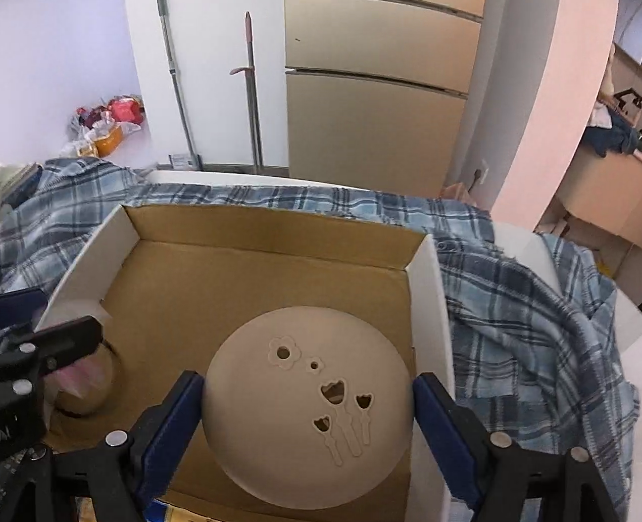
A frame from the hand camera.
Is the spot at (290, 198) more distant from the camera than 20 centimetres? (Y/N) Y.
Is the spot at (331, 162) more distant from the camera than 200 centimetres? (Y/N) N.
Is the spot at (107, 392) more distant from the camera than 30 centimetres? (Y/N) N.
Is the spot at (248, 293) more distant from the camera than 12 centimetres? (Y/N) Y.
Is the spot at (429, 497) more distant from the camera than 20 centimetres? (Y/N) N.
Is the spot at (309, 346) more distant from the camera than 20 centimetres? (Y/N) N.
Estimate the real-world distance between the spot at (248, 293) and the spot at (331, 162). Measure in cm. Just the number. 86.1
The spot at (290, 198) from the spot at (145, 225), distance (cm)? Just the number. 13.4
